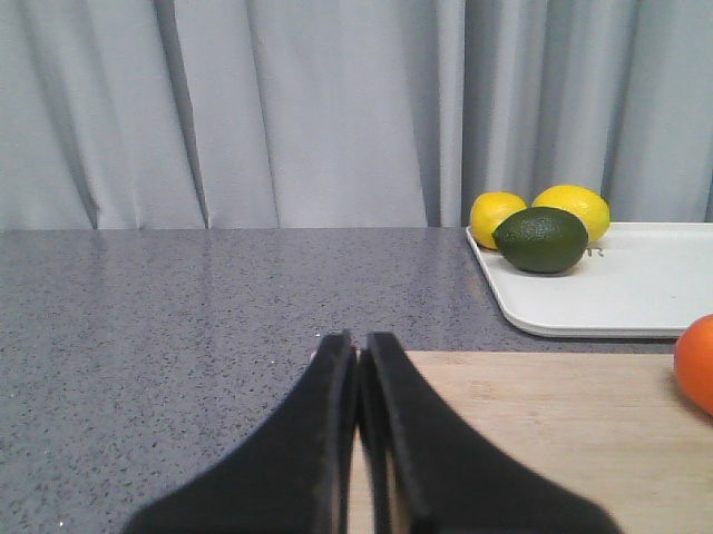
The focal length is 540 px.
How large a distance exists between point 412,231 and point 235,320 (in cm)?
29.0

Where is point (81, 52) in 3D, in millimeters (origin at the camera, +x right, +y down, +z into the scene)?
(-304, -209, 608)

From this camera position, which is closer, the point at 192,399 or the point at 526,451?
the point at 526,451

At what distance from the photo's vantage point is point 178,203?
2.204 ft

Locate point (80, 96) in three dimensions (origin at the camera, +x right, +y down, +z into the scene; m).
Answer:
(-0.313, -0.166, 0.623)

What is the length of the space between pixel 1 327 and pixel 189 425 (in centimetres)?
22.8

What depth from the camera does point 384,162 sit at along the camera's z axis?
665 mm

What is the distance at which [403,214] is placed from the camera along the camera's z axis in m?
0.689

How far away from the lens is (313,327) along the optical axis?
444 mm

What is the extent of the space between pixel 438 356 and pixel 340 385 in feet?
0.937

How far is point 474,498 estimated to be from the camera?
62 millimetres

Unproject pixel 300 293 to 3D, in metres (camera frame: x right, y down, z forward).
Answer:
(-0.053, 0.047, 0.508)

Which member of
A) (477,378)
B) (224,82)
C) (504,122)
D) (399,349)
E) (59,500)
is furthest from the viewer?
(504,122)

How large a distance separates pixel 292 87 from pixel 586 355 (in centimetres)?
42.9

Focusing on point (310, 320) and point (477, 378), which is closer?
point (477, 378)

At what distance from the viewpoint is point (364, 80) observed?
63.0cm

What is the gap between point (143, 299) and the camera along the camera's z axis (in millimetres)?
498

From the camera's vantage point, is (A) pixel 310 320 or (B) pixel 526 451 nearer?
(B) pixel 526 451

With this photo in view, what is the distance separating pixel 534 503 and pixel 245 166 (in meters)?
0.625

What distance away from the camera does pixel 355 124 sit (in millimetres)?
647

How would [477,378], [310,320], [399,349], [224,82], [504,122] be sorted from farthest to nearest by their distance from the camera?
[504,122] > [224,82] > [310,320] > [477,378] > [399,349]

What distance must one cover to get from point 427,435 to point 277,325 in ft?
1.254

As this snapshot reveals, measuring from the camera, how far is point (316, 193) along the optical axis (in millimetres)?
674
